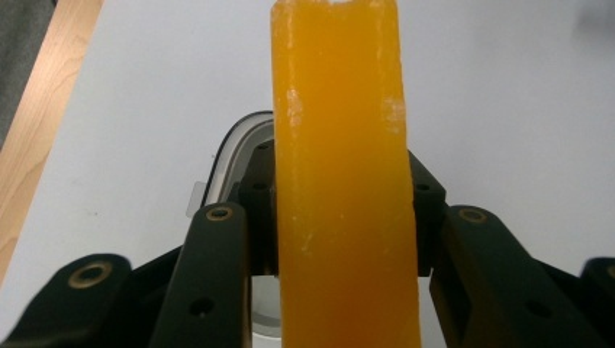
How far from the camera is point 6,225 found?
26.6 cm

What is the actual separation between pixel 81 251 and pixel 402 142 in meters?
0.26

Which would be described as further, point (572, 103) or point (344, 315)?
point (572, 103)

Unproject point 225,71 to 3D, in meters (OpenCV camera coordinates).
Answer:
(-0.065, -0.082, 0.250)

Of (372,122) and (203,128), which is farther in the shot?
(203,128)

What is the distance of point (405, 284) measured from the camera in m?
0.07

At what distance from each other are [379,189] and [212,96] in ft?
0.67

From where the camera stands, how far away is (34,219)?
245mm

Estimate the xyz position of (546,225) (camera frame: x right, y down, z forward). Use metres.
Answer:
(0.165, 0.035, 0.216)

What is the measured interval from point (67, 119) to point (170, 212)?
4.68 inches

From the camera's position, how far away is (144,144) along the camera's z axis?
246mm

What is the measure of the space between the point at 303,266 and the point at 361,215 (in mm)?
18

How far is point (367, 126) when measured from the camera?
0.08 metres

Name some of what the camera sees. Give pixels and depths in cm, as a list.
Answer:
- orange sponge block (341, 180): 7.6 cm
- white container (225, 154): 17.9 cm

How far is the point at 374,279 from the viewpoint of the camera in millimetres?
74

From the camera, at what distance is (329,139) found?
77 mm

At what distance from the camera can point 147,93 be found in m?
0.25

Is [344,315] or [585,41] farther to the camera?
[585,41]
